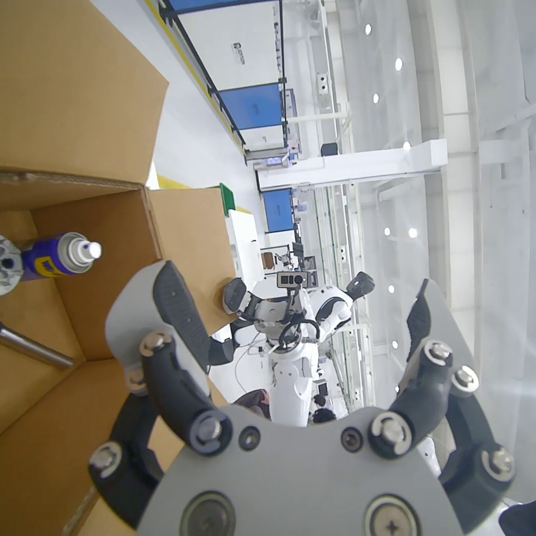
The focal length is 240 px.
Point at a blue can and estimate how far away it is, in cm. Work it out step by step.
Pixel: (67, 254)
Endpoints: (57, 235), (62, 275)
Size in pixels = sqrt((62 - 57)^2 + (275 - 235)^2) = 40 px
True size: about 4.0 cm
Depth = focal length * true size / size in pixels = 240 * 4.0 / 40 = 24.0 cm
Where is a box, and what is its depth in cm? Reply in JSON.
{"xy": [67, 103], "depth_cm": 15.3}
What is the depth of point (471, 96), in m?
3.77
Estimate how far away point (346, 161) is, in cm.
520.8
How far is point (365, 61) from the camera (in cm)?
531.5
